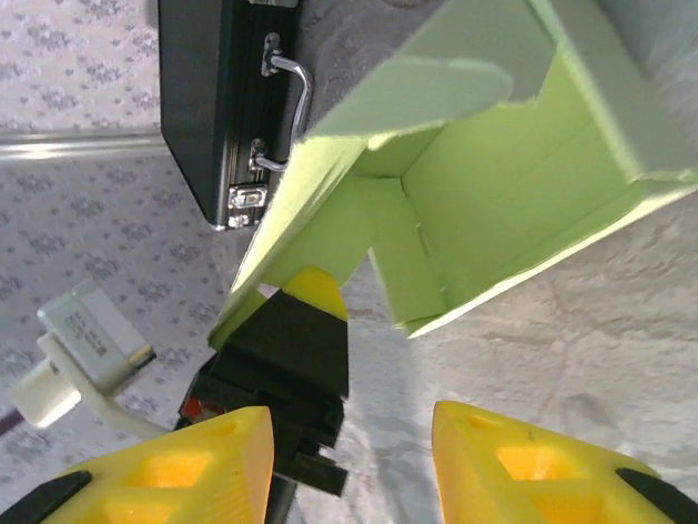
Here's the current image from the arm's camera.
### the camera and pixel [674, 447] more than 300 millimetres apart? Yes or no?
no

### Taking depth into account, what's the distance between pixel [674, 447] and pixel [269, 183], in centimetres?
38.9 centimetres

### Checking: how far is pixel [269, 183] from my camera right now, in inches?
18.0 inches

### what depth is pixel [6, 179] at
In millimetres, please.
691 millimetres

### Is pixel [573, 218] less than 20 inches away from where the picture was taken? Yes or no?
yes

